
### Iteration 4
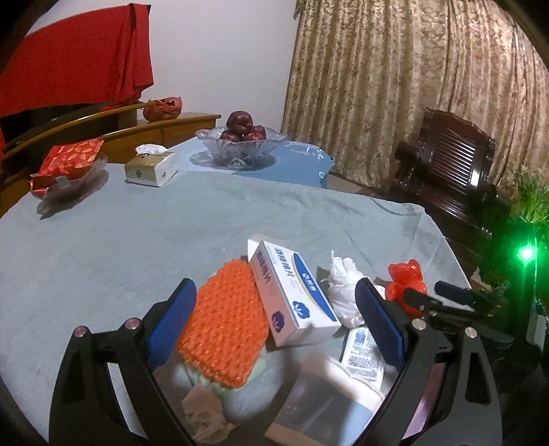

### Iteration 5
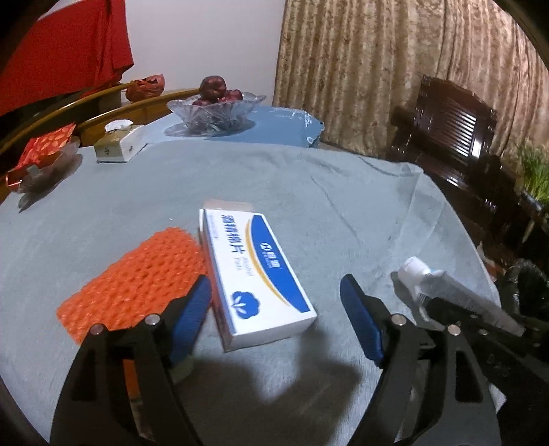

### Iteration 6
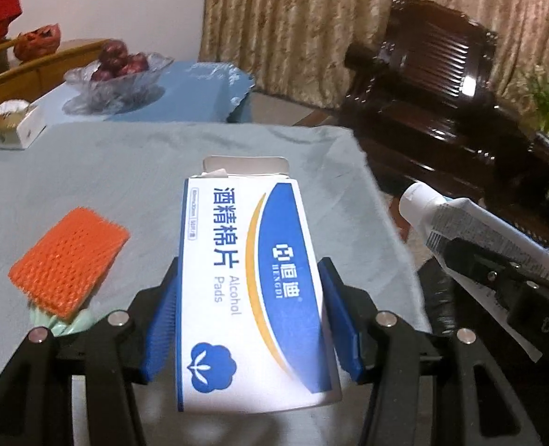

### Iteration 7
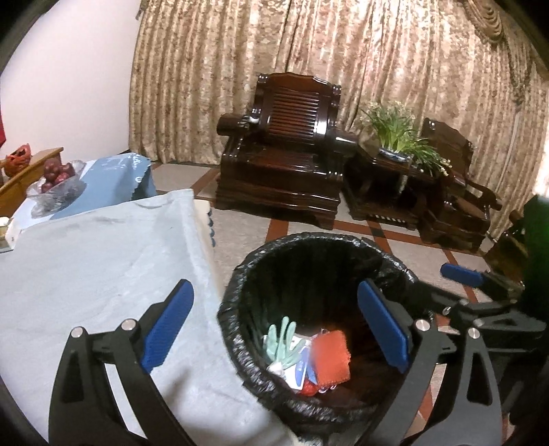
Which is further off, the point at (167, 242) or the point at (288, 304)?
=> the point at (288, 304)
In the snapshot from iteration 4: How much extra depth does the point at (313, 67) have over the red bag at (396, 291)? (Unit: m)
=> 1.64 m
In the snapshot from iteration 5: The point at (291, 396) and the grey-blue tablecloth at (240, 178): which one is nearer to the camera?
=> the point at (291, 396)
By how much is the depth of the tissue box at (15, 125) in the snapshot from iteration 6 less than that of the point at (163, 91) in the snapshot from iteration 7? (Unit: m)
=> 1.31 m
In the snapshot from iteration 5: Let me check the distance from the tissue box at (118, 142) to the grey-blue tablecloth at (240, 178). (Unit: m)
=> 0.29 m
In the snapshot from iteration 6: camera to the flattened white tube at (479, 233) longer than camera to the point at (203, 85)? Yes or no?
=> no
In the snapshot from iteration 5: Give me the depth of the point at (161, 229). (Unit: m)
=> 0.21 m
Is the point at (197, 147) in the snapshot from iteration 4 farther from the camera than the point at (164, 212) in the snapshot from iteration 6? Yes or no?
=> yes
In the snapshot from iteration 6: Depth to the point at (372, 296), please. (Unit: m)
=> 0.26 m
